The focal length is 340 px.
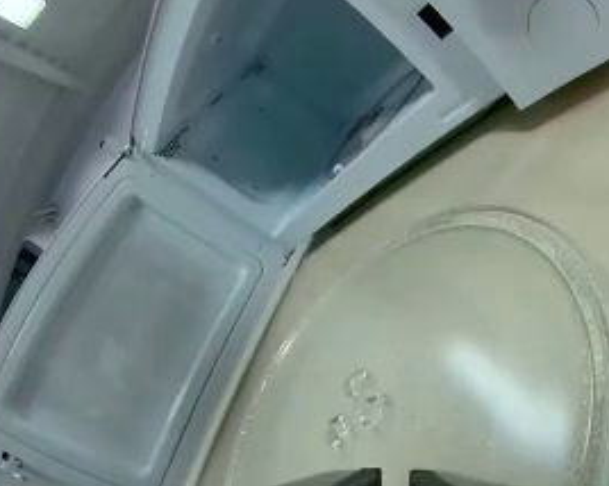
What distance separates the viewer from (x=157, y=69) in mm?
315

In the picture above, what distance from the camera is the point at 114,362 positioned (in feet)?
1.15

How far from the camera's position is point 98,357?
1.131 feet

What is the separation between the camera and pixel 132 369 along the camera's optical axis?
1.165 feet

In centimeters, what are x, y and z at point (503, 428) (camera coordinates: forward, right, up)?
(10.4, 7.4, -7.1)

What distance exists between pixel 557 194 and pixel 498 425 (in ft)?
0.38

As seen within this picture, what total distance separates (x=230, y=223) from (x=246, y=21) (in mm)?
261

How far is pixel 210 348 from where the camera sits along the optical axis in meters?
0.39

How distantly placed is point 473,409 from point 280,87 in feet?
1.89

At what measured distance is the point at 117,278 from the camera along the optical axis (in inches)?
14.98

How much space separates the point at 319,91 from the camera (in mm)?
575

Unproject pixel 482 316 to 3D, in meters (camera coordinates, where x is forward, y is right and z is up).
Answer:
(0.136, 0.078, -0.032)

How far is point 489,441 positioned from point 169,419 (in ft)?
1.13

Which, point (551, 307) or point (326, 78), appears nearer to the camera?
point (551, 307)

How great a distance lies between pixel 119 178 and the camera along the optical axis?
1.323ft

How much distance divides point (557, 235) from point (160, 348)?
0.39 metres

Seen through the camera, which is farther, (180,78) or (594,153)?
(180,78)

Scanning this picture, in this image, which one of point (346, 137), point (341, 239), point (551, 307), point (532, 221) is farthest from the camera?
point (346, 137)

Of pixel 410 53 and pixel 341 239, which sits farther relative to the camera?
pixel 341 239

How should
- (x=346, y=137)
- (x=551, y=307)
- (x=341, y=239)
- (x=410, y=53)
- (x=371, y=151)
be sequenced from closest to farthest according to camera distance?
(x=551, y=307) < (x=410, y=53) < (x=371, y=151) < (x=341, y=239) < (x=346, y=137)

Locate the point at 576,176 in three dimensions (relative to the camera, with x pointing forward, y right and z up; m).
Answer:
(0.134, 0.128, 0.038)

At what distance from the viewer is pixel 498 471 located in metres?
0.10

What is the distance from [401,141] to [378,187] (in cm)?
10.1
